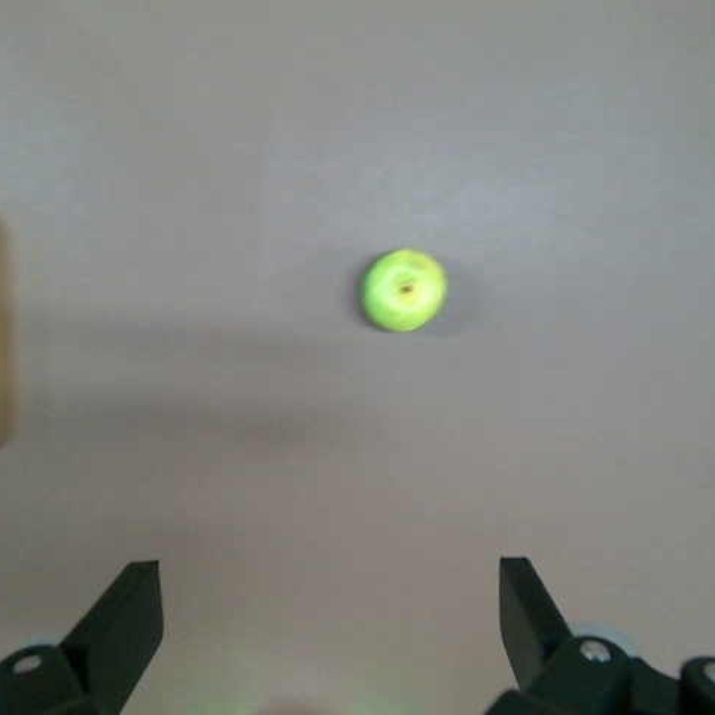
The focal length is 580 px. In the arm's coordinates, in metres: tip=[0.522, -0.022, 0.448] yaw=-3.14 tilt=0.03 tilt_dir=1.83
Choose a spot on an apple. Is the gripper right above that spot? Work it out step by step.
Apple: pixel (404, 288)
Where the gripper would land: (350, 354)
Error right in the picture: about 0.051 m
Error up in the picture: about 0.070 m
Picture right, in the arm's axes = (cos(yaw), sin(yaw)) = (cos(-3.14), sin(-3.14)) = (-1.000, -0.002)
Picture up, in the arm's axes = (-sin(yaw), cos(yaw)) = (0.002, -1.000)
Move = error right * picture right + error up * picture up = 0.051 * (-1.000, -0.002) + 0.070 * (0.002, -1.000) = (-0.051, -0.070) m
Goal = tip + move = (0.522, -0.022) + (-0.051, -0.070) = (0.471, -0.092) m
Distance to move = sqrt((-0.051)^2 + (-0.070)^2) = 0.087 m
Lined up (within 0.02 m)? 0.087 >= 0.02, so no
